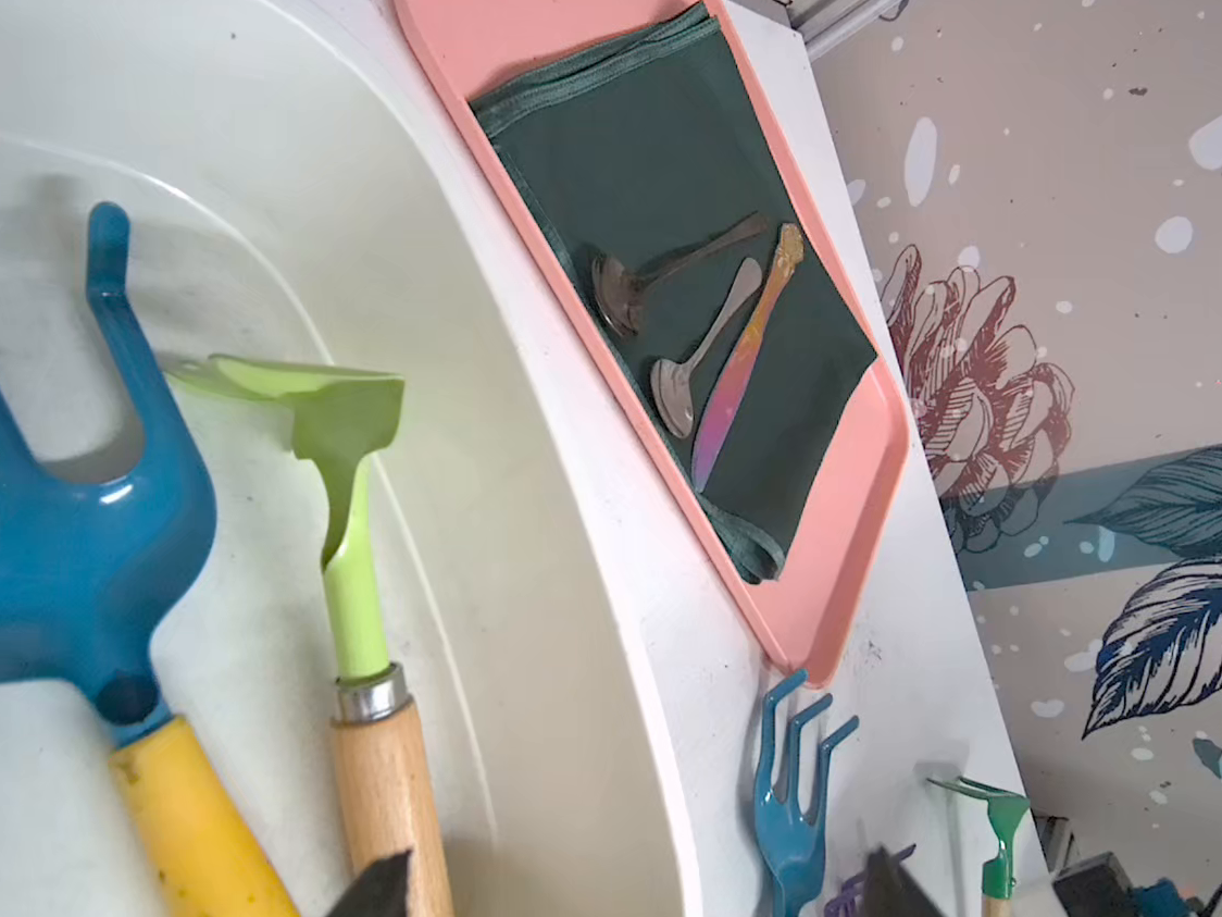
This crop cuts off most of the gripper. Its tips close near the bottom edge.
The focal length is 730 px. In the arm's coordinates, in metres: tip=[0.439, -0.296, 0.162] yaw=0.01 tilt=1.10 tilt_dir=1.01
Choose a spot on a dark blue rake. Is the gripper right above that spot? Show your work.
Dark blue rake: pixel (57, 530)
Spot straight below the gripper: (253, 838)
Offset right in the picture ~ -0.051 m
Offset up in the picture ~ 0.062 m
Picture right, in the arm's axes = (cos(yaw), sin(yaw)) = (cos(0.01), sin(0.01)) = (1.000, 0.010)
Picture up, in the arm's axes = (-sin(yaw), cos(yaw)) = (-0.010, 1.000)
Move = offset right * picture right + offset up * picture up = -0.051 * (1.000, 0.010) + 0.062 * (-0.010, 1.000) = (-0.052, 0.061) m
New position = tip + move = (0.439, -0.296) + (-0.052, 0.061) = (0.387, -0.235) m
Distance to move = sqrt((-0.052)**2 + 0.061**2) = 0.080 m
Lined up (within 0.02 m)? 0.080 >= 0.02, so no
